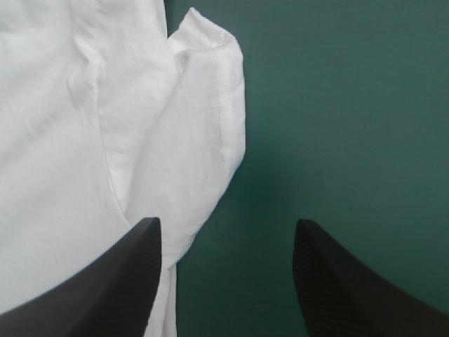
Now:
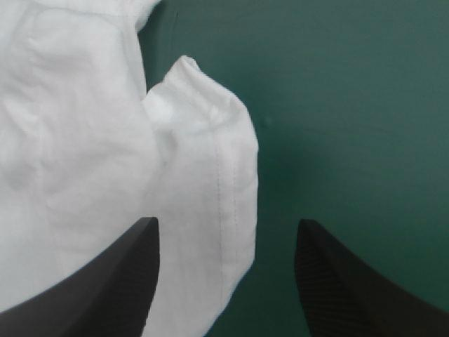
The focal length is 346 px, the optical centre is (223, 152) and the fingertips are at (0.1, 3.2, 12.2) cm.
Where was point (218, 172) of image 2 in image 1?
[217, 75]
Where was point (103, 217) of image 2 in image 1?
[138, 121]
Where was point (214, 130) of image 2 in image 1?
[213, 49]
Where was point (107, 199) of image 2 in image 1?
[142, 106]
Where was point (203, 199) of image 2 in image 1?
[207, 96]
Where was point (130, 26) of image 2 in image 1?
out of view
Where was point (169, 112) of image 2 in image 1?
[182, 49]
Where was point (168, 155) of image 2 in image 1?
[182, 69]
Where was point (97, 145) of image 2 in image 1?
[137, 63]
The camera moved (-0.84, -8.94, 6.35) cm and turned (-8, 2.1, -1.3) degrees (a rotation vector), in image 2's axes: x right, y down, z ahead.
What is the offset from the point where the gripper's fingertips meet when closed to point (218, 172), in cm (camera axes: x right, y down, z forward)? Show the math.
Match in image 1: (217, 75)
Lens distortion: small
Without the rotation = (217, 75) rotated by (8, -2.1, 1.3) degrees = (206, 22)
Disparity in y = 22 - 172 = -150 px
Pixels from centre = 22 - 152 = -130 px
Depth = (focal length * move down - pixels from centre * move ahead) / disparity = (346 * (-8.94) - (-130) * 6.35) / (-150) = (-3093.24 - (-825.5)) / (-150) = -2267.74 / (-150) = 15.1 cm
Right of the camera = (x - centre x) * depth / focal length = (218 - 223) * 15.1 / 346 = -0.2 cm
Down from the camera = (y - centre y) * depth / focal length = (172 - 152) * 15.1 / 346 = 0.9 cm
Offset = (right, down, depth) - fingertips = (-0.2, 0.9, 15.1) - (0.1, 3.2, 12.2) = (-0.3, -2.3, 2.9) cm
Between the fingers? no
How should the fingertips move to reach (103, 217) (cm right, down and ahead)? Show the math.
Match in image 1: (138, 121)
Lens distortion: small
Without the rotation = (138, 121) rotated by (8, -2.1, 1.3) degrees = (124, 69)
Disparity in y = 69 - 217 = -148 px
Pixels from centre = 69 - 152 = -83 px
Depth = (focal length * move down - pixels from centre * move ahead) / disparity = (346 * (-8.94) - (-83) * 6.35) / (-148) = (-3093.24 - (-527.05)) / (-148) = -2566.19 / (-148) = 17.3 cm
Right of the camera = (x - centre x) * depth / focal length = (103 - 223) * 17.3 / 346 = -6.0 cm
Down from the camera = (y - centre y) * depth / focal length = (217 - 152) * 17.3 / 346 = 3.2 cm
Offset = (right, down, depth) - fingertips = (-6.0, 3.2, 17.3) - (0.1, 3.2, 12.2) = (-6.1, 0.0, 5.1) cm
Between the fingers? no
